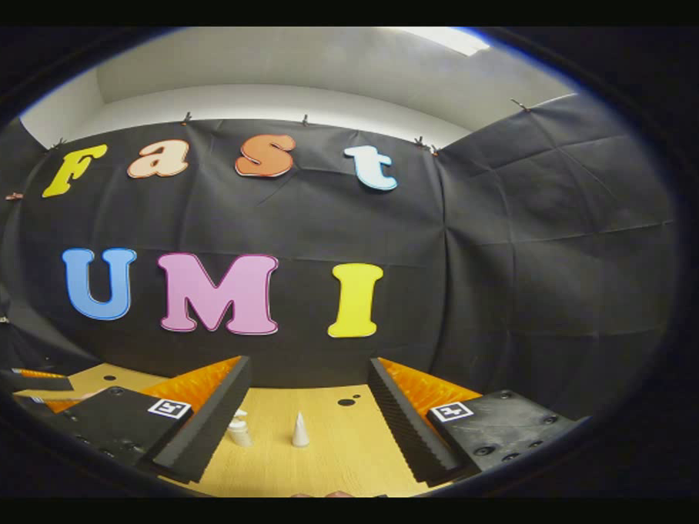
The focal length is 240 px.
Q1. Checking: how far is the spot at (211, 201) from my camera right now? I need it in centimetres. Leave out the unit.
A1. 59.2

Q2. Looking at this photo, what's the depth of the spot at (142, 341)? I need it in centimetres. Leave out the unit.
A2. 49.2

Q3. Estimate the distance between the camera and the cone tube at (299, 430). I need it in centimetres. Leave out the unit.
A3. 39.1

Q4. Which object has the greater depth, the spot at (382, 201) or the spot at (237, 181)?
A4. spot at (382, 201)

